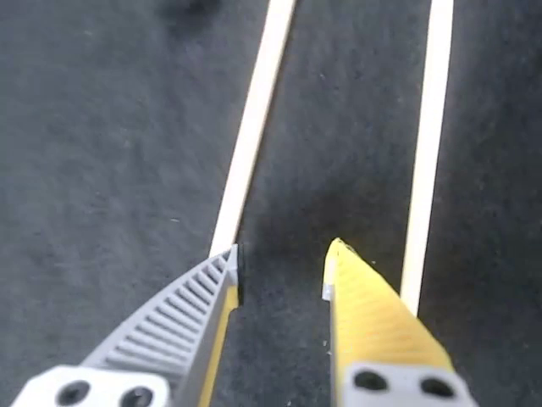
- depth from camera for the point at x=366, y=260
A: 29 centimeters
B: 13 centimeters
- B: 13 centimeters
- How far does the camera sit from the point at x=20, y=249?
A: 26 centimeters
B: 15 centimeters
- B: 15 centimeters
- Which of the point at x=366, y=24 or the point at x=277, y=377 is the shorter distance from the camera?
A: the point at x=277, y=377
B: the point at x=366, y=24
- B: the point at x=366, y=24
